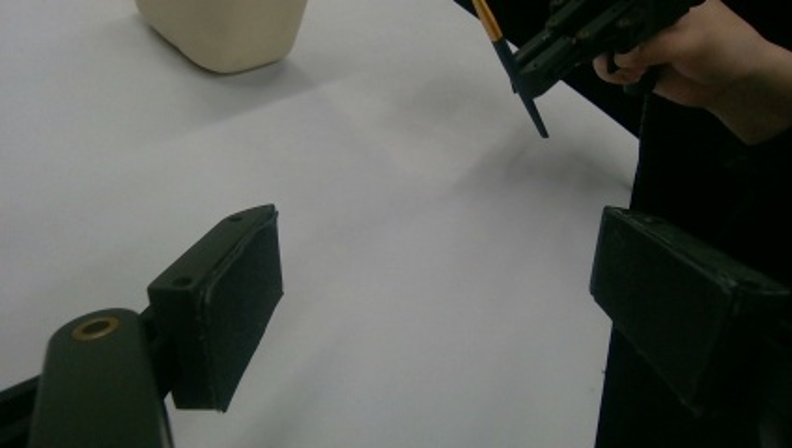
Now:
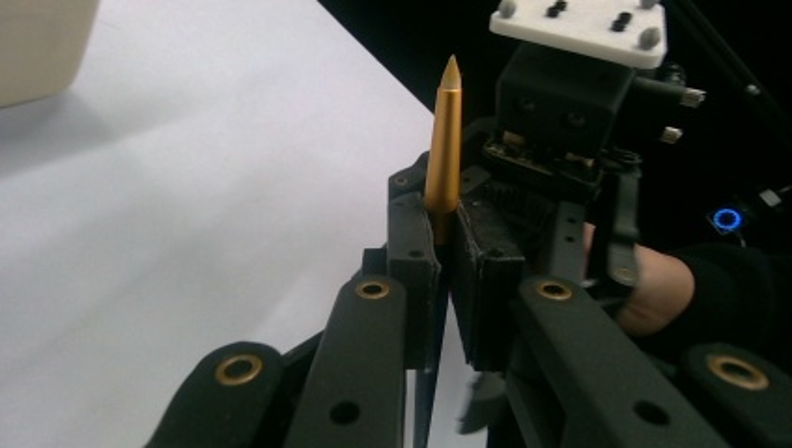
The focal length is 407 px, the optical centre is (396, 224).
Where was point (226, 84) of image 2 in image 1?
[378, 53]
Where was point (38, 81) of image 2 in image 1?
[275, 49]
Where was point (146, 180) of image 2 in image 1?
[336, 111]
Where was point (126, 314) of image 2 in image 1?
[336, 186]
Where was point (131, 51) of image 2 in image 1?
[316, 34]
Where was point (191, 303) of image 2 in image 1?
[373, 186]
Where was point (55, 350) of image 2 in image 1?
[302, 198]
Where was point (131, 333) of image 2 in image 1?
[340, 196]
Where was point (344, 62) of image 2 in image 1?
[465, 33]
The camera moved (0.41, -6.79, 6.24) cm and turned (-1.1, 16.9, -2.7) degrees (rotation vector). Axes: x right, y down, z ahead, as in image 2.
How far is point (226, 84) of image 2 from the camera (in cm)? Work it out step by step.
Same point in image 1: (378, 53)
Lens distortion: small
Corrected for the turn = (378, 53) rotated by (1.1, -16.9, 2.7) degrees = (261, 30)
Disparity in y = 30 − 84 = -54 px
Pixels from centre = 30 − 224 = -194 px
Depth = (focal length × move down − pixels from centre × move ahead) / disparity = (407 × (-6.79) − (-194) × 6.24) / (-54) = (-2763.53 − (-1210.56)) / (-54) = -1552.97 / (-54) = 28.8 cm
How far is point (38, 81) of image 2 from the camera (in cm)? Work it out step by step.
Same point in image 1: (275, 49)
Lens distortion: small
Corrected for the turn = (275, 49) rotated by (1.1, -16.9, 2.7) degrees = (136, 4)
Disparity in x = 136 − 38 = 98 px
Pixels from centre = 136 − 396 = -260 px
Depth = (focal length × move right − pixels from centre × move ahead) / disparity = (407 × 0.41 − (-260) × 6.24) / 98 = (166.87 − (-1622.4)) / 98 = 1789.27 / 98 = 18.3 cm
